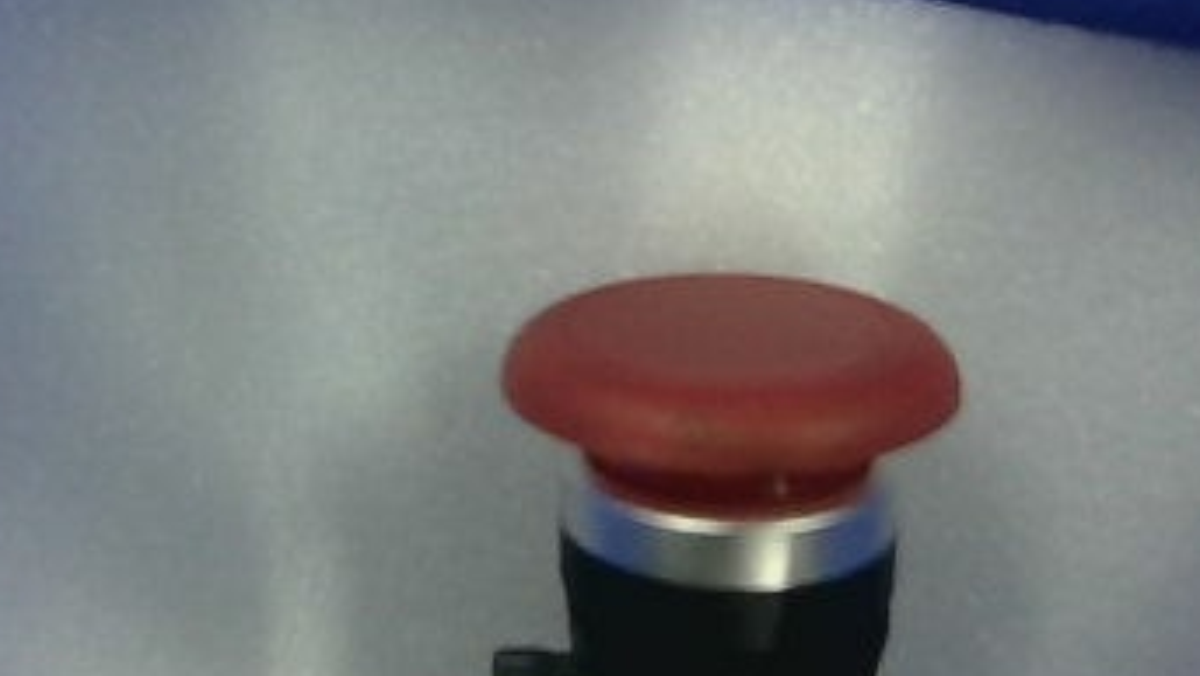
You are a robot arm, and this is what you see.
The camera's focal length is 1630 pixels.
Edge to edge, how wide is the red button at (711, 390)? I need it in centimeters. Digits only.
3.8

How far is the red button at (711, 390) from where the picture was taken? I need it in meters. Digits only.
0.129

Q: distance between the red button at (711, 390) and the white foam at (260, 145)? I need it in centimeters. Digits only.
5.6

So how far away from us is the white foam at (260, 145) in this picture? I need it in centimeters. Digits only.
16.0

